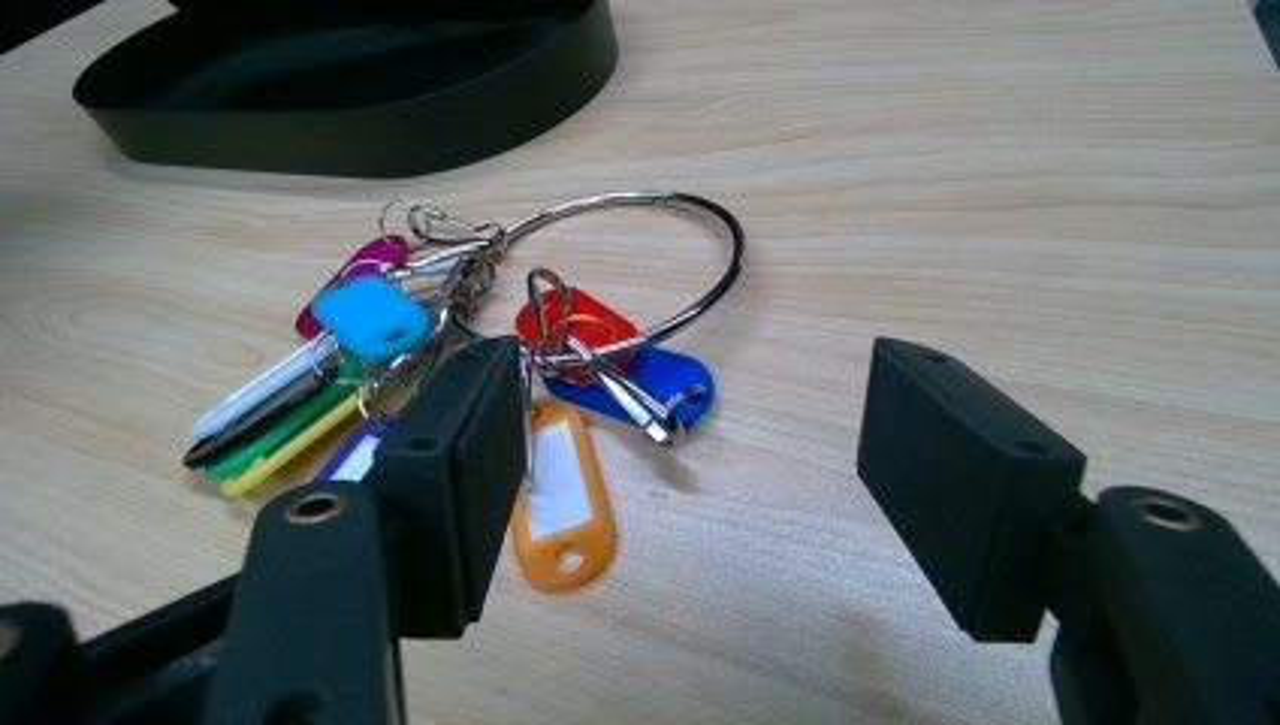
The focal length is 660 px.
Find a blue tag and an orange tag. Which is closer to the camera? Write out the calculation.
Blue tag: at (369, 315), depth: about 17.6 cm
Orange tag: at (563, 518), depth: about 14.1 cm
Depths: 14.1 < 17.6
Closer to the camera: orange tag
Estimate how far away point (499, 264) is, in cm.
21.1
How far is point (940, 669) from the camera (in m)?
0.112
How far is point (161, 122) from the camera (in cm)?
28.9
